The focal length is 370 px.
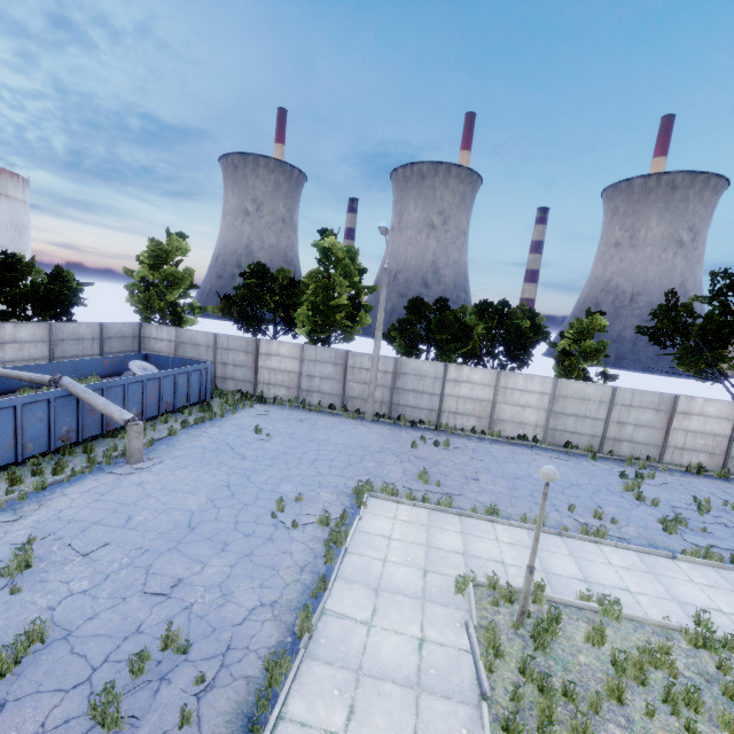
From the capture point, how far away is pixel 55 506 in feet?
32.2

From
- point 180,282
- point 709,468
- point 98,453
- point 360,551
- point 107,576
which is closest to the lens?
point 107,576

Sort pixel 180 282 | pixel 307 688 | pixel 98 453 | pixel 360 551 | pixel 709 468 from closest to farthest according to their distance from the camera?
pixel 307 688 → pixel 360 551 → pixel 98 453 → pixel 709 468 → pixel 180 282

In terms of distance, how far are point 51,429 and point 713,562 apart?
20.9 metres

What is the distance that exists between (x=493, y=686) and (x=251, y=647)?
13.9 feet

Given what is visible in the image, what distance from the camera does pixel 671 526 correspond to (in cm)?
1202

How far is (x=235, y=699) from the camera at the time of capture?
560 centimetres

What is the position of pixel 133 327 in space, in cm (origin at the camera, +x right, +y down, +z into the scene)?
(-1519, -258, 2389)

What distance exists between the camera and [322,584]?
7875mm

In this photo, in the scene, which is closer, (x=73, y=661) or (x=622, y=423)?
(x=73, y=661)

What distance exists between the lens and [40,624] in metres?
6.12

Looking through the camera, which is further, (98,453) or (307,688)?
(98,453)

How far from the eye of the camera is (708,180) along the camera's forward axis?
79188 mm

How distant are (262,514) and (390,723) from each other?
6.16 metres

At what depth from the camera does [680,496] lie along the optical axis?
15.3 metres

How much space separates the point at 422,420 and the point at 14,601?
58.3ft

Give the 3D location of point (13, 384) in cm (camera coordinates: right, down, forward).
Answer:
(-1438, 72, 1491)

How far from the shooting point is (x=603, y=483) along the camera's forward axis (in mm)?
15727

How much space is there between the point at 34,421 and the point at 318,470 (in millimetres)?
9333

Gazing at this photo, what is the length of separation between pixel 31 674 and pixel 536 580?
9511mm

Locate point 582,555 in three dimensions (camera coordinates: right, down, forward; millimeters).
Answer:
(6042, 5301, 10312)

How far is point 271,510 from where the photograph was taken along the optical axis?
35.3ft

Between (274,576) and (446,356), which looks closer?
(274,576)
